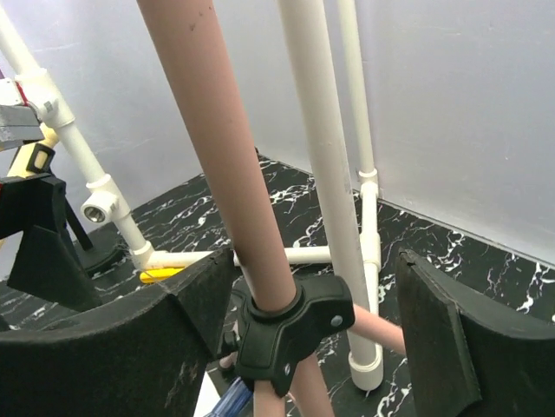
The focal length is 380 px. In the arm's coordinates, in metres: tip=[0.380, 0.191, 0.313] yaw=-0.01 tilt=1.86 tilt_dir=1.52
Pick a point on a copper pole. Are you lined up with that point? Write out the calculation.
Copper pole: pixel (183, 26)
Going straight down, the gripper lands at: (323, 313)
Error right in the image: about -0.021 m
Error up in the image: about 0.002 m
Image right, in the arm's axes = (cos(yaw), sin(yaw)) = (cos(-0.01), sin(-0.01)) = (1.000, -0.010)
Image up, in the arm's axes = (-sin(yaw), cos(yaw)) = (0.010, 1.000)
Move = error right * image right + error up * image up = -0.021 * (1.000, -0.010) + 0.002 * (0.010, 1.000) = (-0.021, 0.002) m
New position = tip + move = (0.380, 0.191) + (-0.021, 0.002) = (0.359, 0.193) m
Length of the move = sqrt((-0.021)^2 + 0.002^2) = 0.021 m
Lined up (within 0.02 m)? 0.021 >= 0.02, so no
